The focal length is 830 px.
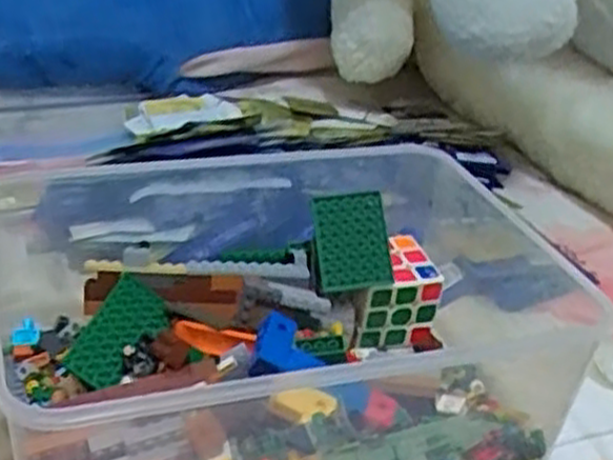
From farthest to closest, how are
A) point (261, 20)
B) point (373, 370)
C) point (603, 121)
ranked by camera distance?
1. point (261, 20)
2. point (603, 121)
3. point (373, 370)

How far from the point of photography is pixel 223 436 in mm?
427

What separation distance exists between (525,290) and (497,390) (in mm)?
109

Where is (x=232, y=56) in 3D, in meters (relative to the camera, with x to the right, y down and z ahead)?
(-0.084, -0.198, 0.944)

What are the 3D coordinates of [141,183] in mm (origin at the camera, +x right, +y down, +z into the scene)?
(-124, -35, 621)

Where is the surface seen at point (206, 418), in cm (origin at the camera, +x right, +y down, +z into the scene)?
(-5.2, 9.7, 42.7)

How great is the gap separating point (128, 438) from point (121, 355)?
0.076 m

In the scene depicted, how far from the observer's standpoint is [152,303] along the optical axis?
0.528 metres

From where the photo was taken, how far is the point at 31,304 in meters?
0.587

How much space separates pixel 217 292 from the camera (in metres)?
0.543

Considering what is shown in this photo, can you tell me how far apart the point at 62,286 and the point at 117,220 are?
64 mm

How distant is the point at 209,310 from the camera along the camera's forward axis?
0.542 m

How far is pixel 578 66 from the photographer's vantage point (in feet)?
2.608

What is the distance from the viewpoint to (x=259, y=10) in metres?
1.010

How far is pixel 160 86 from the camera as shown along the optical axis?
91.8 cm

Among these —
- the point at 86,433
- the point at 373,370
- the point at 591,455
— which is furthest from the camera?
the point at 591,455

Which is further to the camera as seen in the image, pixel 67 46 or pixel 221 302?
pixel 67 46

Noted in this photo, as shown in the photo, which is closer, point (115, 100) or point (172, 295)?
point (172, 295)

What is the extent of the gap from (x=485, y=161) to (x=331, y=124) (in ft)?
0.693

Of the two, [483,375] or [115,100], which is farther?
[115,100]

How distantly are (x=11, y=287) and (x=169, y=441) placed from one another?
23.2 cm

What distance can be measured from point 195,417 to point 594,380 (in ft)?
0.928

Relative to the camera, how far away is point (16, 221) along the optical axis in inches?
26.77
